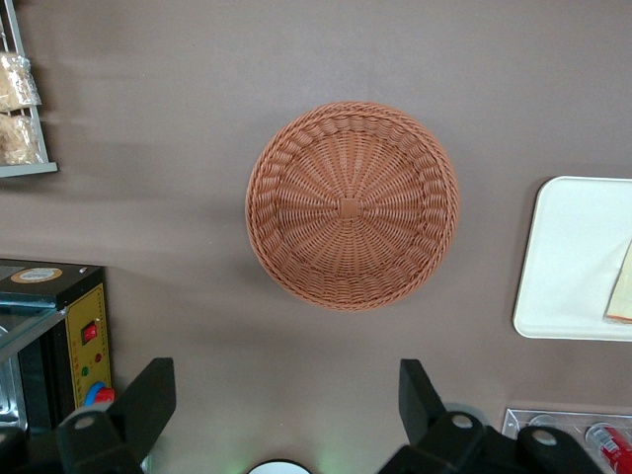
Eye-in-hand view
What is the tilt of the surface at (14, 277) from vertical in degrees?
About 0 deg

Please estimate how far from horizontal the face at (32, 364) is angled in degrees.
About 12 deg

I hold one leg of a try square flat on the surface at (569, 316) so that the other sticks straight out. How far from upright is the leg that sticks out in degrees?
About 0 deg

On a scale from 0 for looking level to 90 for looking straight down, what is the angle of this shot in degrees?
About 75 deg

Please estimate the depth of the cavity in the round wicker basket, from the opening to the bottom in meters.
About 0.046 meters

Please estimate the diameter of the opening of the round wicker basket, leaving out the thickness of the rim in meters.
About 0.274 meters

